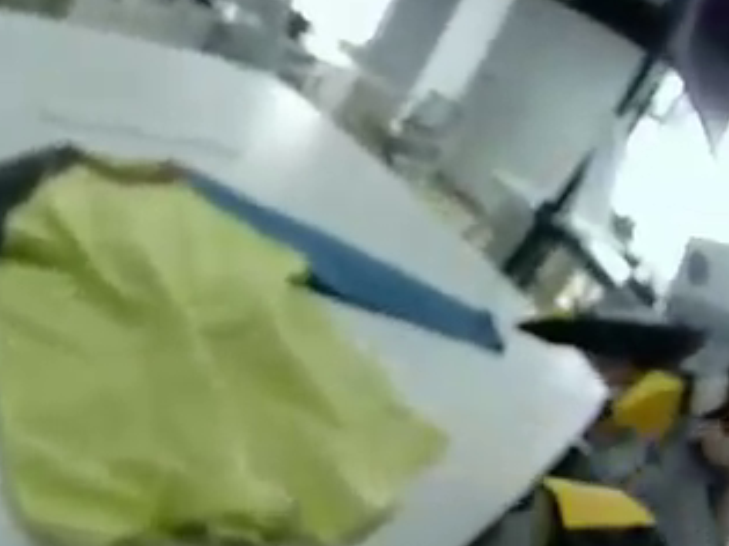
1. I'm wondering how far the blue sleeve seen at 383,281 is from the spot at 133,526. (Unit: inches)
17.1in
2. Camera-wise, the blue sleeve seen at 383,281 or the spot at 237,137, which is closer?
the blue sleeve seen at 383,281
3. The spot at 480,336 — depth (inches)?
24.2in
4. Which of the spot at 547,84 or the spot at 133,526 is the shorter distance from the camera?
the spot at 133,526
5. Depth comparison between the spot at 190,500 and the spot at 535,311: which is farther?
the spot at 535,311
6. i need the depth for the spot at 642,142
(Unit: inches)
162.2in
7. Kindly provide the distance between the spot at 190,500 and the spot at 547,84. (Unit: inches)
210.9in
